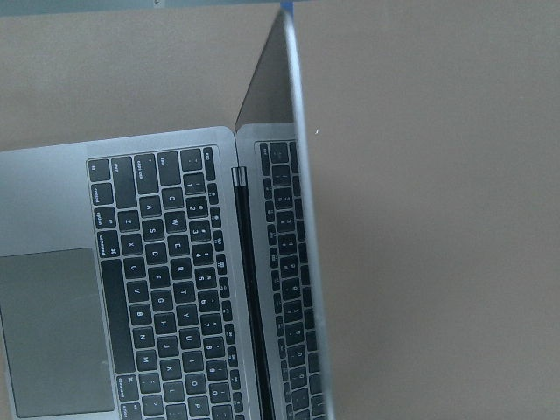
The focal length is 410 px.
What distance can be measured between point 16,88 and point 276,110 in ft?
0.84

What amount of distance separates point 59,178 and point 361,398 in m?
0.31

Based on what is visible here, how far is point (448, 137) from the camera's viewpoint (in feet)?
1.09

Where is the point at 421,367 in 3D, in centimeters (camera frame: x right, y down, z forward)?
(11.9, 13.1, 34.3)

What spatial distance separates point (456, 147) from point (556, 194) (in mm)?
90

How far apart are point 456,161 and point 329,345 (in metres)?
0.19

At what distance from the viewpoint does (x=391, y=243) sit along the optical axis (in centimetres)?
33.9

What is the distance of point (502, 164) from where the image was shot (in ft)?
1.08

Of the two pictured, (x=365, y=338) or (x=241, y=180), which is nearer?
(x=241, y=180)

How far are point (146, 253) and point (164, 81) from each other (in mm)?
142

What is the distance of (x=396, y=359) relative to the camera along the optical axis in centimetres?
34.4

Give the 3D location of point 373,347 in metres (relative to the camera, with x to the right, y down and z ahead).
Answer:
(0.079, 0.115, 0.344)

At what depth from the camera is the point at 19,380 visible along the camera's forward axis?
1.080 ft

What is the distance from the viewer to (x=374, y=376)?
34.5cm

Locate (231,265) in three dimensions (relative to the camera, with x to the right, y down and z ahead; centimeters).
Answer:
(-4.0, 4.5, 33.6)

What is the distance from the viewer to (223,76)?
335mm

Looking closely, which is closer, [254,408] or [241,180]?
[241,180]

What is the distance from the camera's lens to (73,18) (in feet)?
1.11

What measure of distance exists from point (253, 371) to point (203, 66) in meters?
0.26

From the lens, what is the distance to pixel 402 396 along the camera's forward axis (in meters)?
0.34
